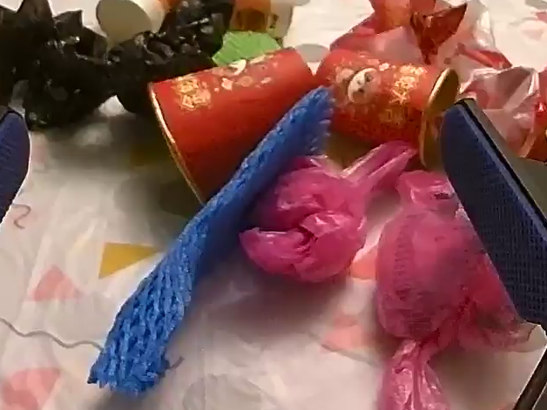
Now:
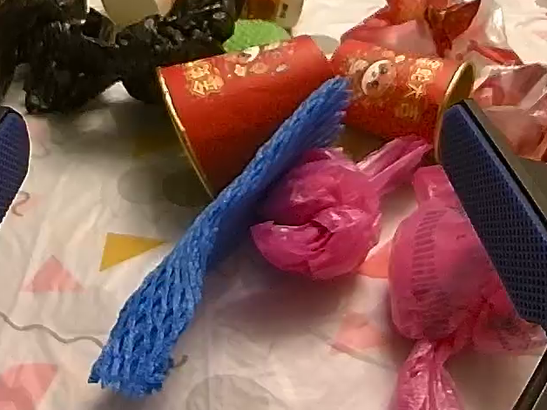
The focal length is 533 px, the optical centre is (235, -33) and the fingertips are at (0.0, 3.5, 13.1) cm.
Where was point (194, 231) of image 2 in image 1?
[183, 238]
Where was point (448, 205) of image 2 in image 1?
[428, 208]
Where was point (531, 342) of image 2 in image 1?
[512, 339]
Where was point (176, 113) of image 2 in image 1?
[166, 126]
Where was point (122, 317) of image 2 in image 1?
[118, 320]
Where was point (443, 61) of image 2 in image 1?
[427, 67]
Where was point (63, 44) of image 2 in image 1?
[58, 62]
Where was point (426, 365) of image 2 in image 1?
[411, 362]
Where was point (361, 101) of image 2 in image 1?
[347, 109]
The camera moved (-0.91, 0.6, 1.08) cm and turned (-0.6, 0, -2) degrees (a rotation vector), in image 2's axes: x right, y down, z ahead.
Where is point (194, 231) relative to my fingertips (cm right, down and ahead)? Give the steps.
Same point in image 1: (183, 238)
Lens distortion: too large to triangulate
Depth ≈ 19.3 cm
Right of the camera ≈ -1.7 cm
Down from the camera ≈ 10.5 cm
Offset = (right, down, depth) - fingertips = (-1.7, 10.5, 19.3) - (0.0, 3.5, 13.1) = (-1.7, 7.0, 6.2) cm
Would closing now pinch that exact spot? no
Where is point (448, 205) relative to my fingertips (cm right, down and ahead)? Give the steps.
Same point in image 1: (428, 208)
Lens distortion: too large to triangulate
Depth ≈ 20.3 cm
Right of the camera ≈ 9.3 cm
Down from the camera ≈ 10.4 cm
Offset = (right, down, depth) - fingertips = (9.3, 10.4, 20.3) - (0.0, 3.5, 13.1) = (9.3, 6.9, 7.2) cm
Would closing now pinch that exact spot? no
